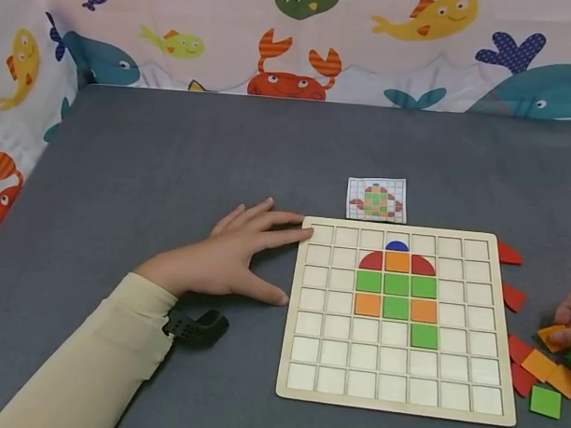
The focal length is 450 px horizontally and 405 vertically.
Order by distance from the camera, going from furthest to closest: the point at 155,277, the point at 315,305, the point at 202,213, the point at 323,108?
1. the point at 323,108
2. the point at 202,213
3. the point at 315,305
4. the point at 155,277

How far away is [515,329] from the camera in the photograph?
1.474 ft

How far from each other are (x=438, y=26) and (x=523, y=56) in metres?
0.115

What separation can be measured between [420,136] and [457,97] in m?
0.082

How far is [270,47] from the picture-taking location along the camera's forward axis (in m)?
0.588

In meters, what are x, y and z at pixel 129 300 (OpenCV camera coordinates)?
(-0.137, 0.085, 0.402)

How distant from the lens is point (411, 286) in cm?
48.1

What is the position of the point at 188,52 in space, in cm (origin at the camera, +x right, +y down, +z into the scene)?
(-13.1, -24.1, 61.8)

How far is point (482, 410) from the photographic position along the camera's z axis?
411mm

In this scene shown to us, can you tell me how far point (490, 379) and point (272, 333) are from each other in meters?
0.217

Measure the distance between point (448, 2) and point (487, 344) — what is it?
1.333 feet

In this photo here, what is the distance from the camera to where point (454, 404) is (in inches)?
16.33

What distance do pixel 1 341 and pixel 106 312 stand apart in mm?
179

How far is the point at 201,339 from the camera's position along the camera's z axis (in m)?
0.447

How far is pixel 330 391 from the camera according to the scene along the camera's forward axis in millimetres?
429

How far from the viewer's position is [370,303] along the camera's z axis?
0.475m

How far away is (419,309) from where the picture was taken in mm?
467

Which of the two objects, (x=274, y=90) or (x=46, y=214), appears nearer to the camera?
(x=46, y=214)

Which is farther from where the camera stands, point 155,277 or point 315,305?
point 315,305

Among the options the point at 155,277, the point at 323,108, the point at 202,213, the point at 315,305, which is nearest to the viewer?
the point at 155,277

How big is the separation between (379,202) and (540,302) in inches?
8.26

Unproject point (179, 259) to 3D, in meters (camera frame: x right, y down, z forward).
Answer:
(-0.103, 0.049, 0.441)

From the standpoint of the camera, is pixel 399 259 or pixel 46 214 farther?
pixel 46 214
